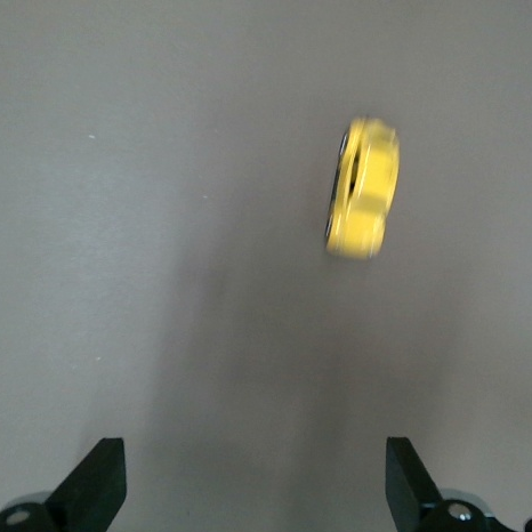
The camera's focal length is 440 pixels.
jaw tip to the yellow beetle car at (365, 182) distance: 8.3 inches
